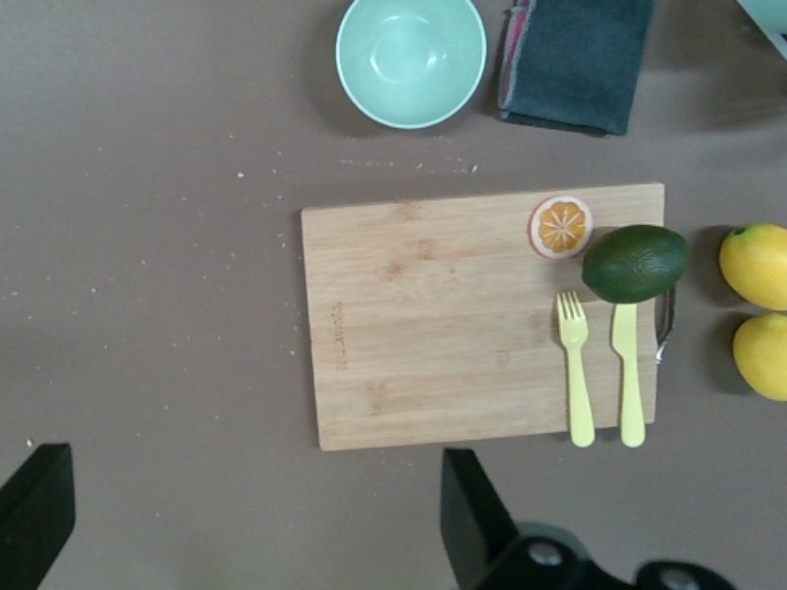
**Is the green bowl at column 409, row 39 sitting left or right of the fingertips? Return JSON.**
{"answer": "right"}

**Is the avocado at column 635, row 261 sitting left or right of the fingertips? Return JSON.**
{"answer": "right"}

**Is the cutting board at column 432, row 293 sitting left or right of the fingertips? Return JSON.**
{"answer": "right"}

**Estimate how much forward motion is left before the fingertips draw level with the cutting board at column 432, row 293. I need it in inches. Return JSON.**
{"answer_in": 16}

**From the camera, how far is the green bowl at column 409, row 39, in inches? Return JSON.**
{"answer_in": 21}

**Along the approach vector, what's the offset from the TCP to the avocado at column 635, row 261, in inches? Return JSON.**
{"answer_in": 14}

